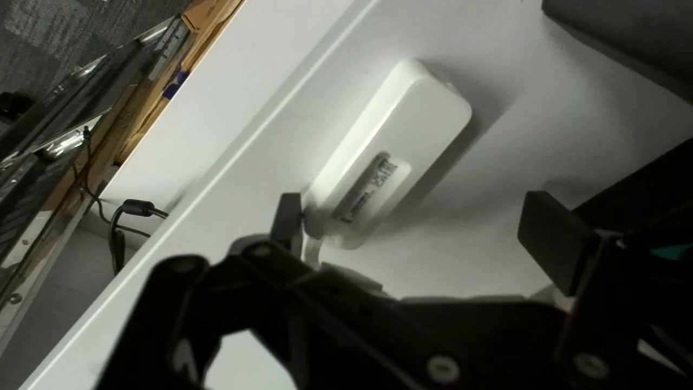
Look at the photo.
> How far is pixel (378, 309) from where the picture was taken? A rough figure will do.
Estimated at 0.08 m.
> Okay, pixel (673, 115) versus pixel (298, 26): which one's closer to the camera?
Closer: pixel (673, 115)
> How far is pixel (536, 110) from me, looking through this camera? A rough figure will do.
It's about 0.16 m away.
